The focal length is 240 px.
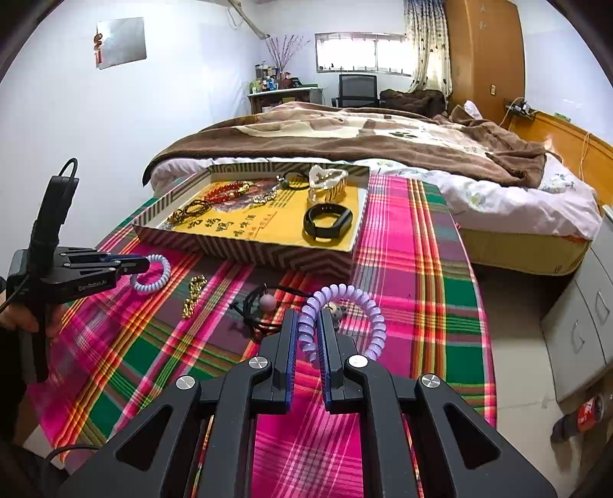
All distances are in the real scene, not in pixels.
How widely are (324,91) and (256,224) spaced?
2718 millimetres

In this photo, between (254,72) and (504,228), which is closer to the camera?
(504,228)

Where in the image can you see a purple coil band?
(345, 318)

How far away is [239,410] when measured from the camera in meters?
0.054

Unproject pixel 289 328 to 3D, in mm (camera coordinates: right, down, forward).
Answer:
(-7, 32, 102)

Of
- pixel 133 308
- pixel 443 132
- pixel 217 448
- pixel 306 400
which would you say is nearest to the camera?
pixel 217 448

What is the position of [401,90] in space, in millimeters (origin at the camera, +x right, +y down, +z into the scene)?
(1064, -1837, 1959)

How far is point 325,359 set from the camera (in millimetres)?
83

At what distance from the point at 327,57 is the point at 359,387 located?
3.067 meters

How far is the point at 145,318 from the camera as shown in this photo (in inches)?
7.81

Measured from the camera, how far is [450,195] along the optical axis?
0.508 metres

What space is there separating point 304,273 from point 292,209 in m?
0.126

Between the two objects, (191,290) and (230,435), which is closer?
(230,435)

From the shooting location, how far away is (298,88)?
2019 millimetres

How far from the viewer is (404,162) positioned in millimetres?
614

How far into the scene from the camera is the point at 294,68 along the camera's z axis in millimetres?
2132

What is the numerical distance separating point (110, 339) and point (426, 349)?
30.3 cm

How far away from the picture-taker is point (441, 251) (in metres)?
0.242
